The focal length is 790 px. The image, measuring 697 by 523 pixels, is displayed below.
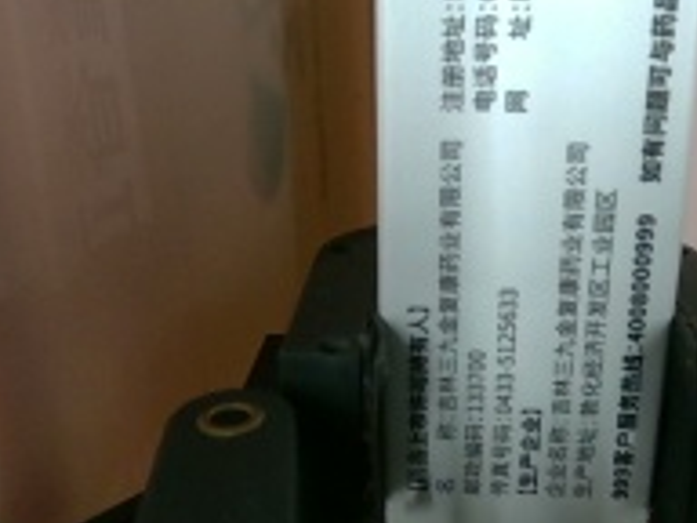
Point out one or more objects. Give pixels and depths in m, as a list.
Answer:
- white printed carton (520,172): 0.063 m

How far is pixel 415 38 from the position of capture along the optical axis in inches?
2.40

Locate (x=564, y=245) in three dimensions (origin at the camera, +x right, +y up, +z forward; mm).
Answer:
(18, 1, 64)

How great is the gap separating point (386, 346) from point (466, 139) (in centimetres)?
1.9

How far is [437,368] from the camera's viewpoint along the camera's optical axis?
6.9 centimetres

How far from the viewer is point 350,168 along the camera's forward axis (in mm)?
169

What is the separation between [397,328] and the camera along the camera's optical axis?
6.9 centimetres

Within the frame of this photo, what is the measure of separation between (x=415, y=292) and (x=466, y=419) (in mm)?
13

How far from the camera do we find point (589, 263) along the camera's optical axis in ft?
0.21

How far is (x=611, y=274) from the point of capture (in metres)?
0.06

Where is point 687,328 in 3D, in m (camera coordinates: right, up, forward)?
(0.030, -0.006, 0.068)

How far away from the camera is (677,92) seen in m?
0.06

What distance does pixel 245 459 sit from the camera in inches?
2.51

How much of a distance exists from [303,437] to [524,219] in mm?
27
